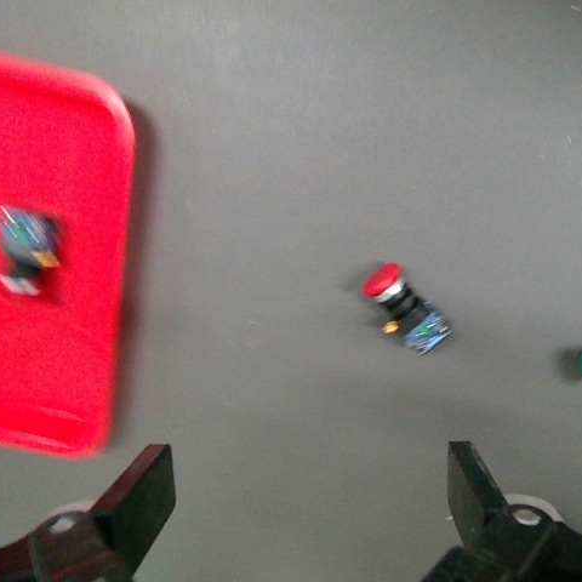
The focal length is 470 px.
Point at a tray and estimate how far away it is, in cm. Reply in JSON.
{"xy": [36, 363], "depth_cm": 44.0}
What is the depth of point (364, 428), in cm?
45.1
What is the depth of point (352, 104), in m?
0.378
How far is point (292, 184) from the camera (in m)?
0.395
